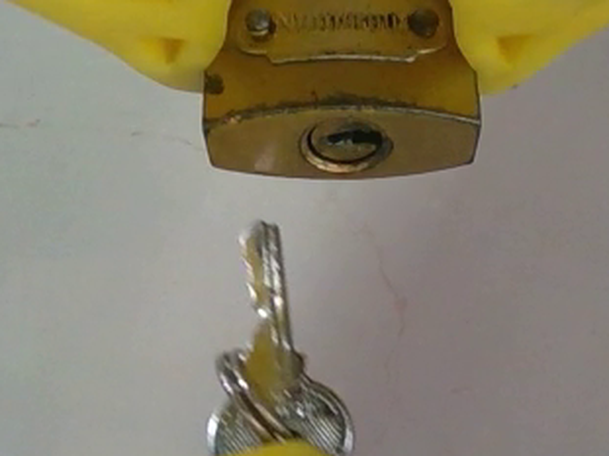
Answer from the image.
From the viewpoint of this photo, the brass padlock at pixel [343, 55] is 3 inches away.
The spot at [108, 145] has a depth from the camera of 8 inches.
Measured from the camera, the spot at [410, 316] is 10 inches away.
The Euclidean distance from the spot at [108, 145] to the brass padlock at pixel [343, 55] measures 6 inches.
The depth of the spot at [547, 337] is 10 inches.
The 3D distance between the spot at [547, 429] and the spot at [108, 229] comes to 7 inches.
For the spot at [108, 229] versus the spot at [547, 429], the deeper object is the spot at [547, 429].
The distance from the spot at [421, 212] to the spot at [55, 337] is 5 inches.
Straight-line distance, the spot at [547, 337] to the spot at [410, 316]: 2 inches.
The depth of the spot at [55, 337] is 9 inches.
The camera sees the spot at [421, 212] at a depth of 9 inches.
